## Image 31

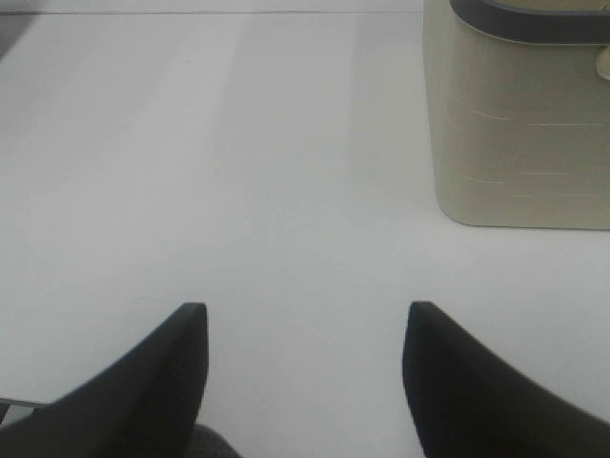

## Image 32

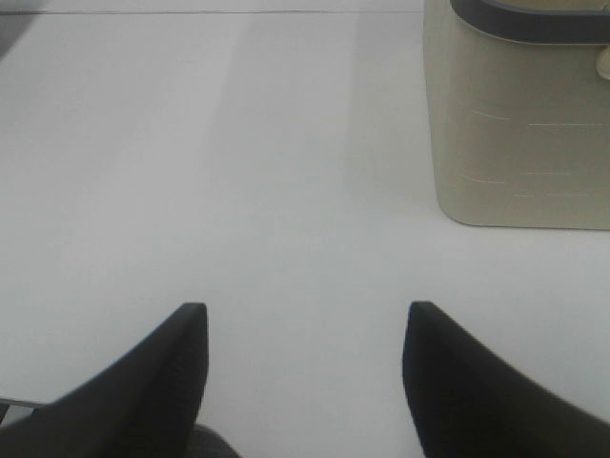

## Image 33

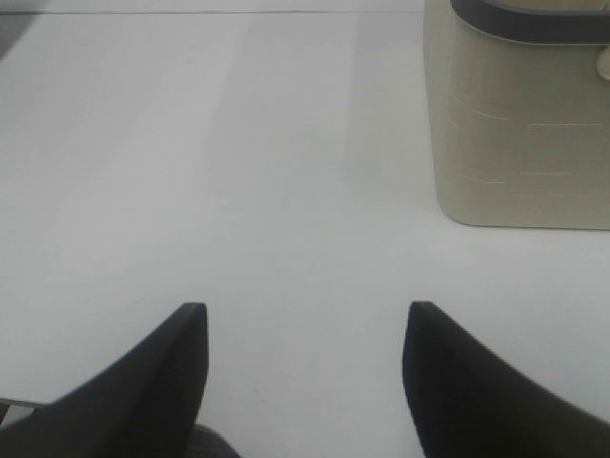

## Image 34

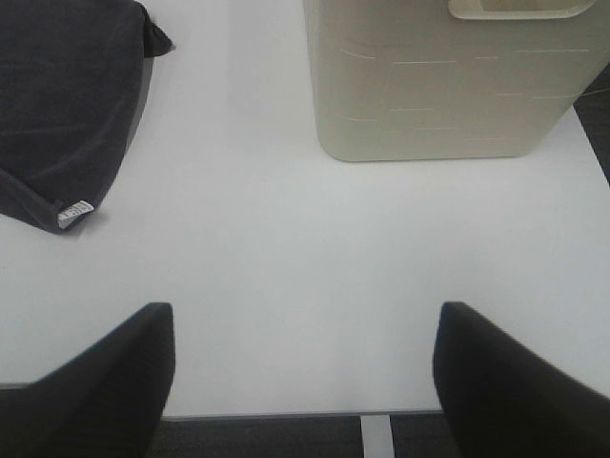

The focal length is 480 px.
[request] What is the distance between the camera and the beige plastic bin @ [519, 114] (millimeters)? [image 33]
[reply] ~321 mm.
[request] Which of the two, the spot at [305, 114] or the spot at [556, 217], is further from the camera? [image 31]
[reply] The spot at [305, 114].
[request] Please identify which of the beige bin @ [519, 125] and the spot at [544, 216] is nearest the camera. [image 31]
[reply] The beige bin @ [519, 125].
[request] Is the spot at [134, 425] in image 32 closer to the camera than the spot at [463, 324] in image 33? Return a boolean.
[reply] True
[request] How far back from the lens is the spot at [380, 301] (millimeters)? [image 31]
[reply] ~396 mm.
